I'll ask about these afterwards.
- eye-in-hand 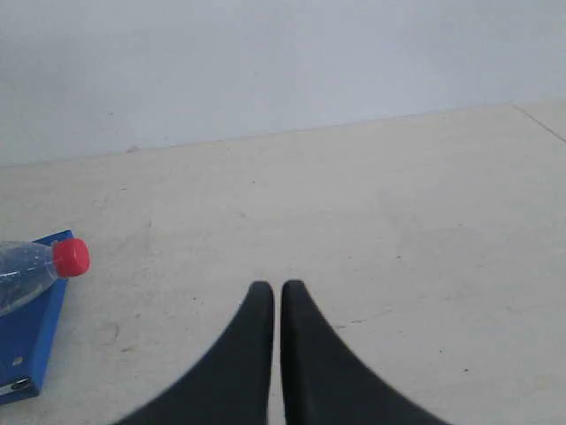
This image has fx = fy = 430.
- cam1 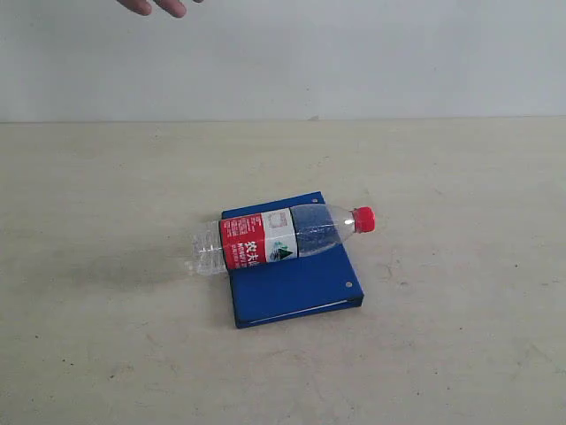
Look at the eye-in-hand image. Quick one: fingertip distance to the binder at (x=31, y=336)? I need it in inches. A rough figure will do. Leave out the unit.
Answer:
12
